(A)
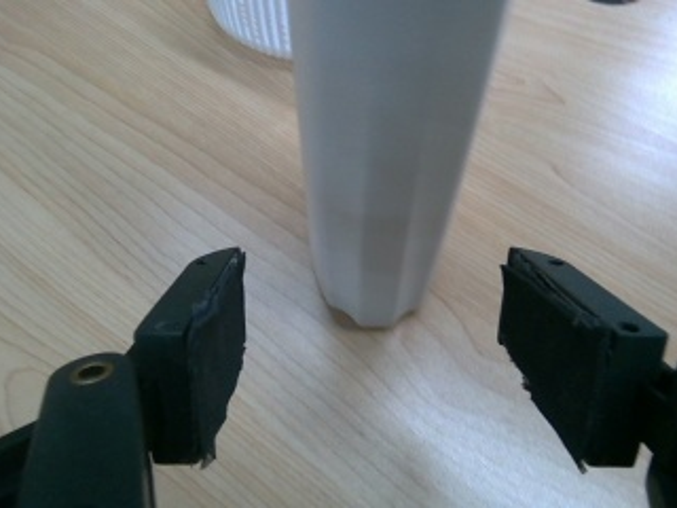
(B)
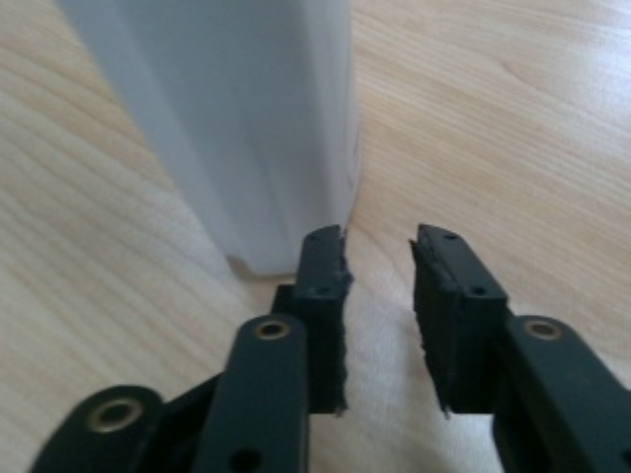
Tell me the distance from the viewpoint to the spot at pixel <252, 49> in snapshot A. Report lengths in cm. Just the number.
29.3
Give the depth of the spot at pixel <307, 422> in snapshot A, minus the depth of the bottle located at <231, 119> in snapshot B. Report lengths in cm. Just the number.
8.6
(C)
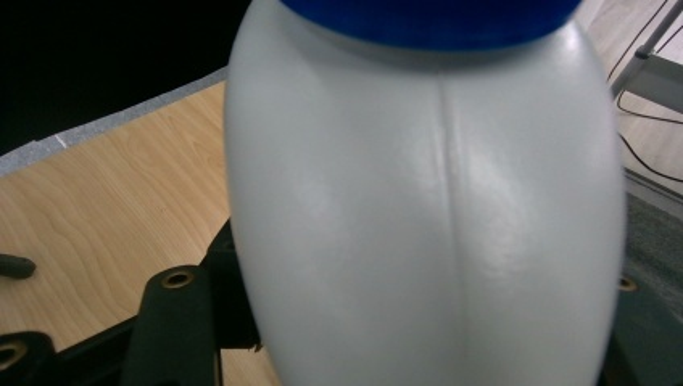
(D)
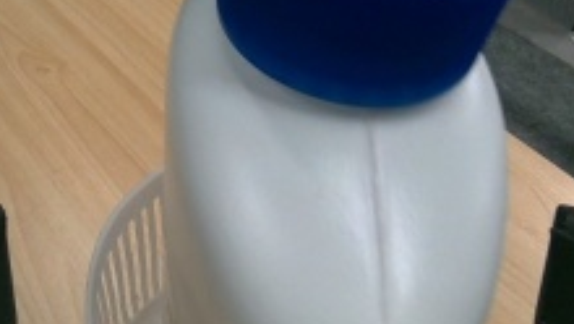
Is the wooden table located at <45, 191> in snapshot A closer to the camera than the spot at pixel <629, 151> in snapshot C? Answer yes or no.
Yes
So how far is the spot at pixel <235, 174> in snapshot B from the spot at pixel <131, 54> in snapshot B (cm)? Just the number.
3.3
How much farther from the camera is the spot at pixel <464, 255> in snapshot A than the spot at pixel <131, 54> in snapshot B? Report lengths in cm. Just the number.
13.4
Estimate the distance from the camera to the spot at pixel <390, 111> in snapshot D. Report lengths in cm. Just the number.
7.5
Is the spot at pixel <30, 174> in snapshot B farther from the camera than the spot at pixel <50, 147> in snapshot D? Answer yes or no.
No
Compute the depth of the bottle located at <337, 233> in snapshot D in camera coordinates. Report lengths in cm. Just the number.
6.8
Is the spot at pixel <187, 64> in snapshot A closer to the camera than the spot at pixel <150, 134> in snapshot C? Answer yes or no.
Yes
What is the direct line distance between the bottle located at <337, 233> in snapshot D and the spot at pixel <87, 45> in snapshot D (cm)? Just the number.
34.7
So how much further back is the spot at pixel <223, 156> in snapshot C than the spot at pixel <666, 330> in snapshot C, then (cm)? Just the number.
40.7
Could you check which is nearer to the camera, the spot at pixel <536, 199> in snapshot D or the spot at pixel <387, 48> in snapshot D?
spot at pixel <387, 48> in snapshot D
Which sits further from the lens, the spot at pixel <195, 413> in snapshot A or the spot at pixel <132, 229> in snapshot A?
spot at pixel <132, 229> in snapshot A
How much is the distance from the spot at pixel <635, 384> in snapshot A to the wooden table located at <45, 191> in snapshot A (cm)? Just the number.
26.4
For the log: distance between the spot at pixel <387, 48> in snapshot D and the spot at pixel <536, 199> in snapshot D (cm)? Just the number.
31.1
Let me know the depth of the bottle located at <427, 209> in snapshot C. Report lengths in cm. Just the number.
5.9
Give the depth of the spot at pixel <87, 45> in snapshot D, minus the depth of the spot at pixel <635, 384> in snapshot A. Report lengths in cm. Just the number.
30.4
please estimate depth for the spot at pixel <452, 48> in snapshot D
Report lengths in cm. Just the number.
7.1
